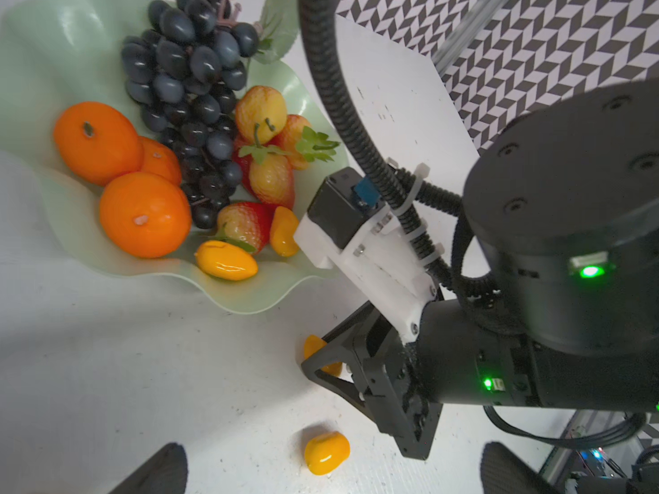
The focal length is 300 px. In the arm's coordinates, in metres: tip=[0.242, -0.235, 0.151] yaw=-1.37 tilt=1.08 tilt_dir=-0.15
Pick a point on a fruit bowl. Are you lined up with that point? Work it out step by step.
Fruit bowl: pixel (50, 65)
Going straight down, the gripper lands at: (209, 452)
Gap right in the picture ≈ -0.134 m
Gap up in the picture ≈ 0.180 m
Picture right, in the arm's axes = (cos(yaw), sin(yaw)) = (cos(-1.37), sin(-1.37)) = (0.199, -0.980)
Picture up, in the arm's axes = (-sin(yaw), cos(yaw)) = (0.980, 0.199)
Move = gap right × picture right + gap up × picture up = -0.134 × (0.199, -0.980) + 0.180 × (0.980, 0.199) = (0.150, 0.167) m
New position = tip + move = (0.242, -0.235) + (0.150, 0.167) = (0.392, -0.068) m
Length of the move = √(0.150² + 0.167²) = 0.224 m
Lined up (within 0.02 m)? 0.224 ≥ 0.02, so no
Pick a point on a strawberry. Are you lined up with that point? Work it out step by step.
Strawberry: pixel (272, 178)
Going straight down, the gripper lands at: (209, 452)
Gap right in the picture ≈ 0.003 m
Gap up in the picture ≈ 0.169 m
Picture right, in the arm's axes = (cos(yaw), sin(yaw)) = (cos(-1.37), sin(-1.37)) = (0.199, -0.980)
Picture up, in the arm's axes = (-sin(yaw), cos(yaw)) = (0.980, 0.199)
Move = gap right × picture right + gap up × picture up = 0.003 × (0.199, -0.980) + 0.169 × (0.980, 0.199) = (0.166, 0.031) m
New position = tip + move = (0.242, -0.235) + (0.166, 0.031) = (0.408, -0.204) m
Length of the move = √(0.166² + 0.031²) = 0.169 m
Lined up (within 0.02 m)? 0.169 ≥ 0.02, so no
